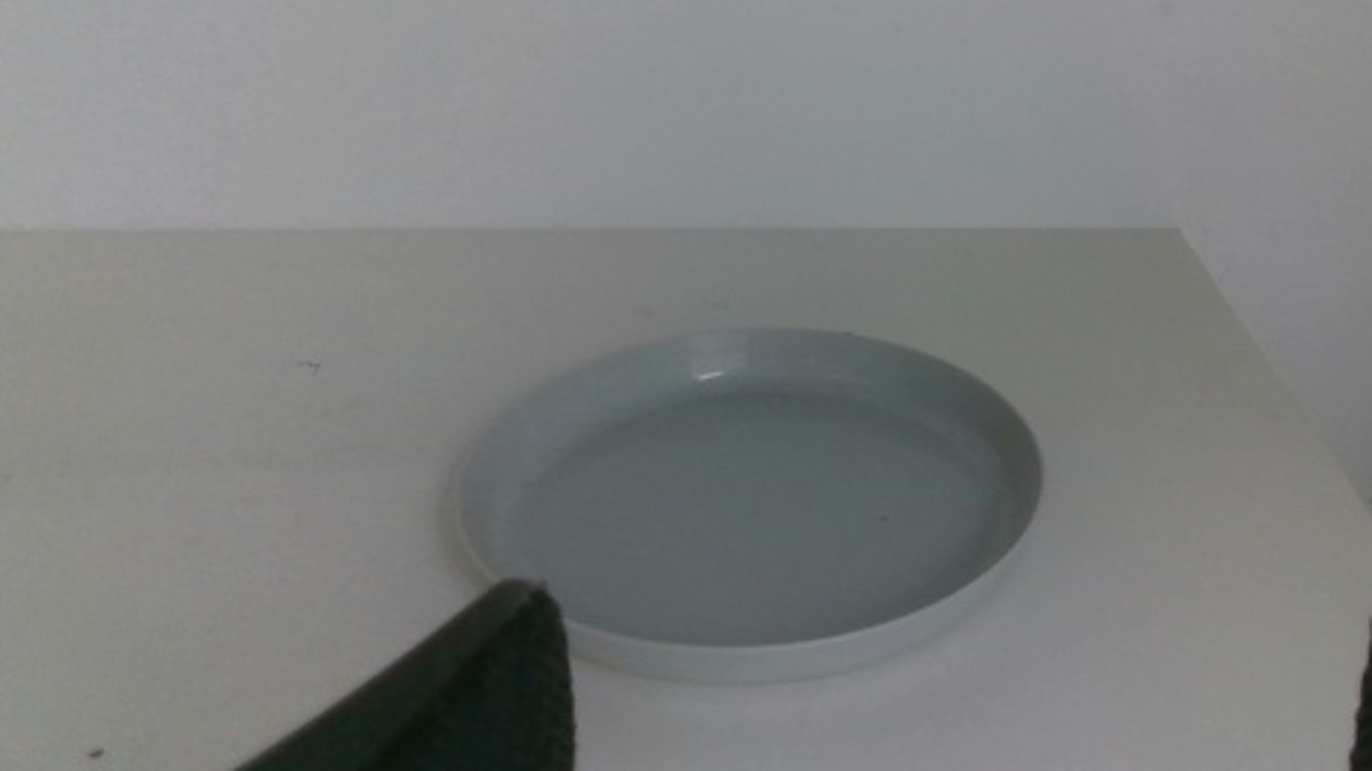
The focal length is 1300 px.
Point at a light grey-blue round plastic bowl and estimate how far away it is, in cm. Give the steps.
Pixel: (752, 489)
Edge pixels: (457, 505), (1035, 505)
Size in pixels = 1035 - 457 = 578 px
Real size ~ 18.3 cm
Depth = focal length * real size / size in pixels = 1300 * 18.3 / 578 = 41.2 cm
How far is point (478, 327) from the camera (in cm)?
54.7
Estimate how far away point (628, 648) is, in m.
0.353
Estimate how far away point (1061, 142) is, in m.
0.635
